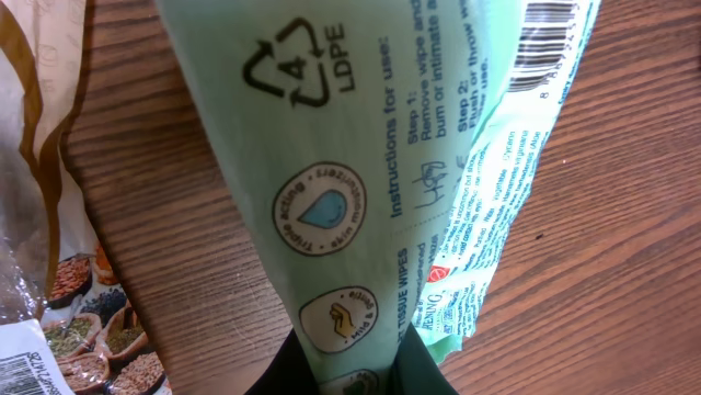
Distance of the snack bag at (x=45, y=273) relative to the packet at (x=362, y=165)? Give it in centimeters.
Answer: 10.1
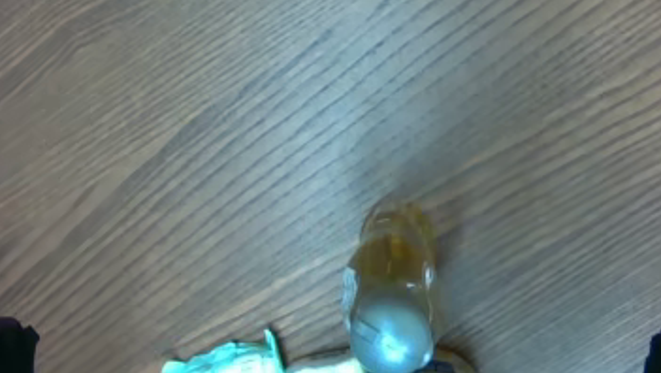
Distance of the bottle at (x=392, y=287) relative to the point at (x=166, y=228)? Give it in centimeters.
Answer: 22.1
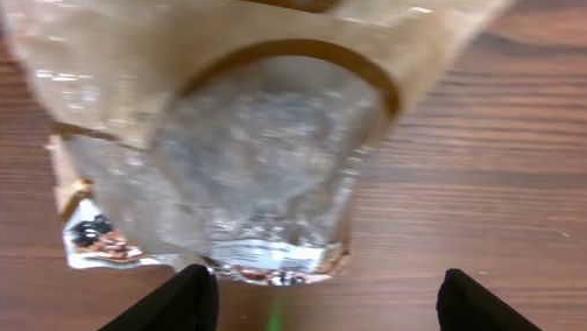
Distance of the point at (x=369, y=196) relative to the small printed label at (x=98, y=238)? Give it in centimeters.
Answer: 13.5
